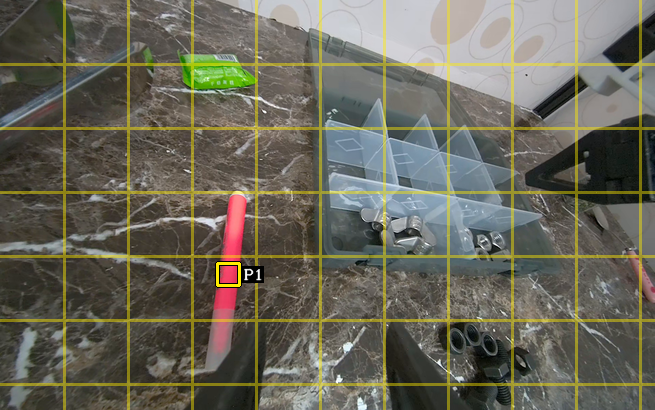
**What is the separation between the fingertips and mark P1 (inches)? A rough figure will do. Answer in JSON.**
{"answer_in": 5}

